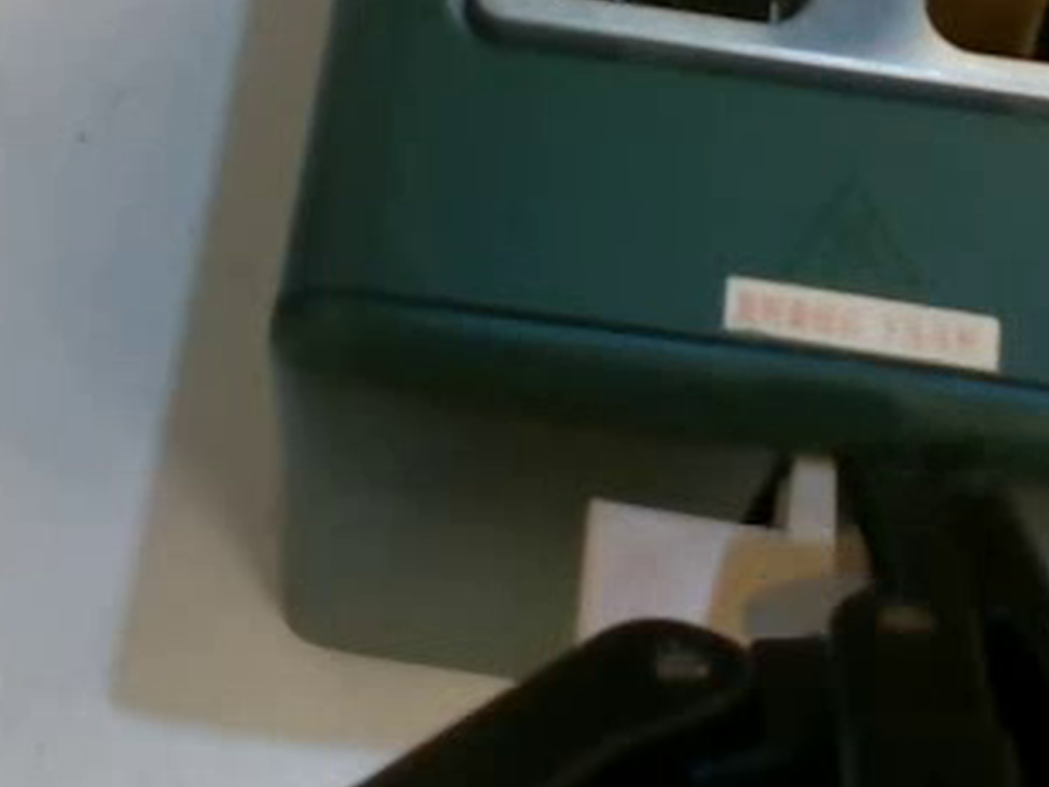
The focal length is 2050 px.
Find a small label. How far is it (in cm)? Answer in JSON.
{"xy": [900, 332], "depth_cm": 22.0}
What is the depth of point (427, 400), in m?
0.22
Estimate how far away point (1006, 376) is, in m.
0.22
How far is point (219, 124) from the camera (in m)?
0.40
